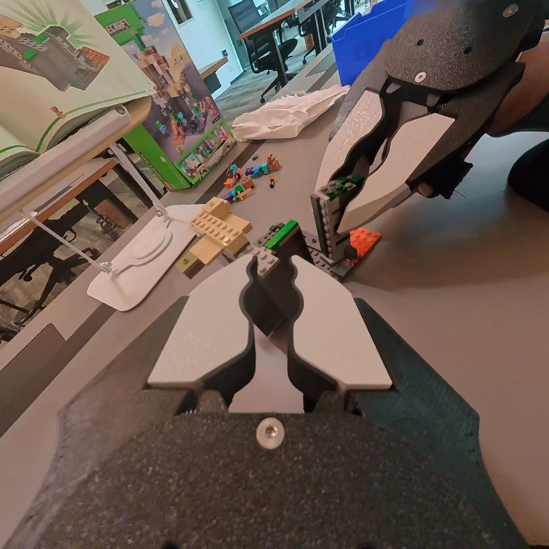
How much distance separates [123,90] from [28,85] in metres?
0.098

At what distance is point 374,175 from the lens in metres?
0.161

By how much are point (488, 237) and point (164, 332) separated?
0.253 metres

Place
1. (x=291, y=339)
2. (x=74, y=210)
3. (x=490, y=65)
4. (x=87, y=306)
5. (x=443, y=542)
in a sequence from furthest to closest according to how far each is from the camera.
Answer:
(x=74, y=210), (x=87, y=306), (x=490, y=65), (x=291, y=339), (x=443, y=542)

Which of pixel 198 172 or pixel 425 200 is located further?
pixel 198 172

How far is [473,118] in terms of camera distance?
13.0 cm

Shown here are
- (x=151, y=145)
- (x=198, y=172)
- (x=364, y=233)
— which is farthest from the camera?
(x=198, y=172)

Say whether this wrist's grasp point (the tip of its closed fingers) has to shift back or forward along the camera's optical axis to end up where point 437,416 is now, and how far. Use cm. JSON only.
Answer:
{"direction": "back", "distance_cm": 8.7}

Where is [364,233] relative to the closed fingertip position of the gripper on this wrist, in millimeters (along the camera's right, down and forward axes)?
(97, -34, 100)

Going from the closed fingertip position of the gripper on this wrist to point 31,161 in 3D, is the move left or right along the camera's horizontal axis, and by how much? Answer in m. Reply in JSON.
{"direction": "left", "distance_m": 0.268}

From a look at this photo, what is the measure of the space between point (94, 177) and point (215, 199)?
153.7 cm

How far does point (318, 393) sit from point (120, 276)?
411 millimetres

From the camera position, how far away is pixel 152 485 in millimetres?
41

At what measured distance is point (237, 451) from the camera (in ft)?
0.151

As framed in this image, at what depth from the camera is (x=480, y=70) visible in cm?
12.6

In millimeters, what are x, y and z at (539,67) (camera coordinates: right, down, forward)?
(164, -128, 142)

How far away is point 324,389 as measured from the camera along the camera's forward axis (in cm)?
6.6

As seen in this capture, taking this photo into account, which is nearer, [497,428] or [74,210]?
[497,428]

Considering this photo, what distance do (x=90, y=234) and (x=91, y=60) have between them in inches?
120.45

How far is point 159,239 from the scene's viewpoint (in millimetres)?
392

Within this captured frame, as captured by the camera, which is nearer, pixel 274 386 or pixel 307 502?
pixel 307 502

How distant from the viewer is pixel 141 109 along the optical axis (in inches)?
13.12

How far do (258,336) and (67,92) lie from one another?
34.7cm

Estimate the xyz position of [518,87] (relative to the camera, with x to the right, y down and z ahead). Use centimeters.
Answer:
(15.6, -12.0, 14.7)

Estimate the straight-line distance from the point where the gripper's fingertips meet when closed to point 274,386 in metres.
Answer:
0.109

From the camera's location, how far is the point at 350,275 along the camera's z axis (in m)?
0.223

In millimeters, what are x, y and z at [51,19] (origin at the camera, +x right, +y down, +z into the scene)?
(-264, -302, 273)
